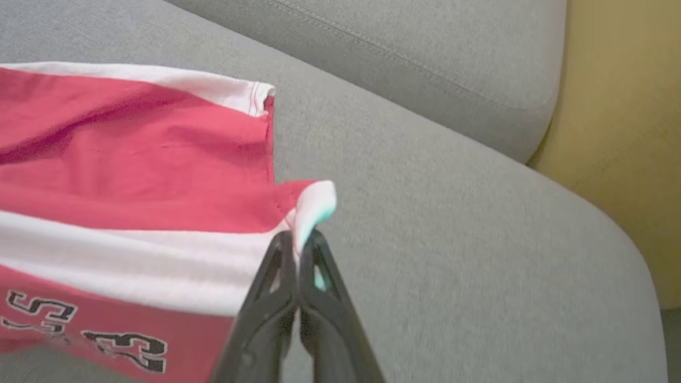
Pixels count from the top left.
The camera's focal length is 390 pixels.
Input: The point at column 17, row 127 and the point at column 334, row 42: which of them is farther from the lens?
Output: point at column 334, row 42
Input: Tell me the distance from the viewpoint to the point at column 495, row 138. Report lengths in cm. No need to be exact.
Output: 51
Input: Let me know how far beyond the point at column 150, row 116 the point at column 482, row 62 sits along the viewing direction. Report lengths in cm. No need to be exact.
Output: 23
